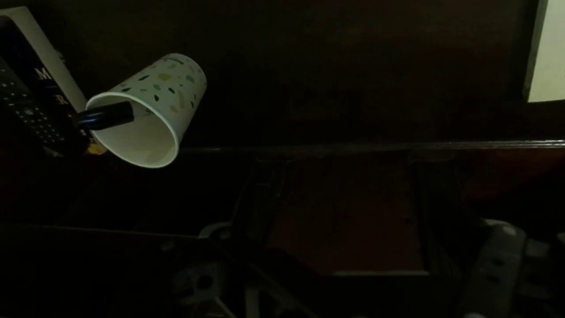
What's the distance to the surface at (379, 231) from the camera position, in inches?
around 12.9 inches
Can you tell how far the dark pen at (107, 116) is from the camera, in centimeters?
around 29.9 centimeters
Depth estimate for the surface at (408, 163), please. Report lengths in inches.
around 15.4 inches
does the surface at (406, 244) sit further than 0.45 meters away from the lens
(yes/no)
no
